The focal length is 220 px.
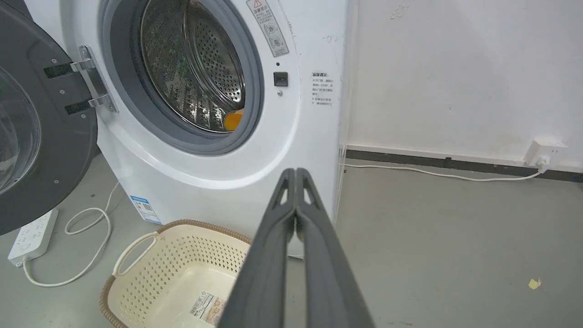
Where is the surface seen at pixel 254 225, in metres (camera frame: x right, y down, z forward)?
(-0.086, 0.158, 0.549)

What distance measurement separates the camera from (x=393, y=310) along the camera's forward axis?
49.2 cm

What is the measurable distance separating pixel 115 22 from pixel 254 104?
0.962 feet

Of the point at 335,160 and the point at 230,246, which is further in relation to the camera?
the point at 230,246

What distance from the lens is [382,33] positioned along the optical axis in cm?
68.9

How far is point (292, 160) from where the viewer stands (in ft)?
1.314

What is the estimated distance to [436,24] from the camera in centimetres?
63.7

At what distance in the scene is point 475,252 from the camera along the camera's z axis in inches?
23.03

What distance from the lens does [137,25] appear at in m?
0.441

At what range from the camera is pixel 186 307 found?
0.520m

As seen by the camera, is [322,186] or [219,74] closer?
[322,186]

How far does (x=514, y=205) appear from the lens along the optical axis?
0.696 m

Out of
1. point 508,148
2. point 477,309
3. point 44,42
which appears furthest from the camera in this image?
point 508,148

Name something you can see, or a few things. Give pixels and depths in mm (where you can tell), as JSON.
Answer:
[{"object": "basket", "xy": [181, 264], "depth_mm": 589}, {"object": "power strip", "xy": [32, 237]}]

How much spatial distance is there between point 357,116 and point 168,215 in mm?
733

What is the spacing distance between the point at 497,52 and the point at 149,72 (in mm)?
955

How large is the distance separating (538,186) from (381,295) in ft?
2.438

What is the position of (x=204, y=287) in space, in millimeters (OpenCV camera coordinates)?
(-215, 319, 558)
